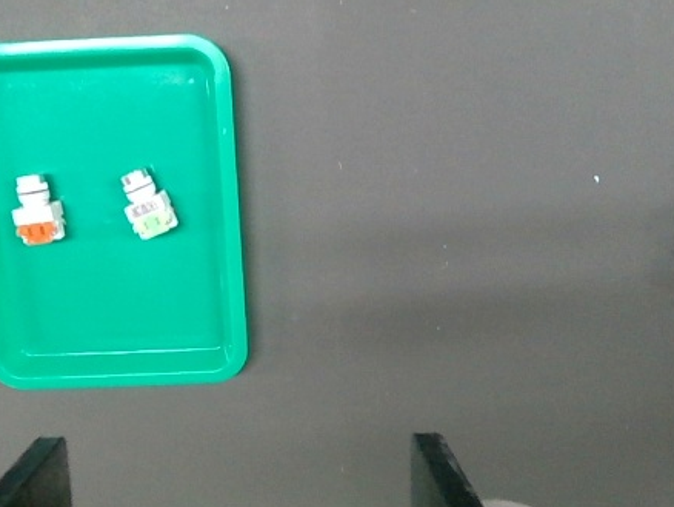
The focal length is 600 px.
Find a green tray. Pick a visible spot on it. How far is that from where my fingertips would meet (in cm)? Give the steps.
Where the fingertips would meet: pixel (242, 475), depth ≈ 16.4 cm
Green tray: pixel (102, 305), depth ≈ 60.9 cm
Forward = object depth - fingertip depth = 60.9 - 16.4 = 44.5 cm
Right of the fingertips ≈ -17.1 cm
Down from the fingertips ≈ -0.5 cm
Total distance = sqrt(forward^2 + right^2 + down^2) = sqrt(44.5^2 + (-17.1)^2 + (-0.5)^2) = 47.7 cm
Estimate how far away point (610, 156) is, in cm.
56.8
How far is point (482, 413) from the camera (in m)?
0.643
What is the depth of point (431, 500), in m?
0.129
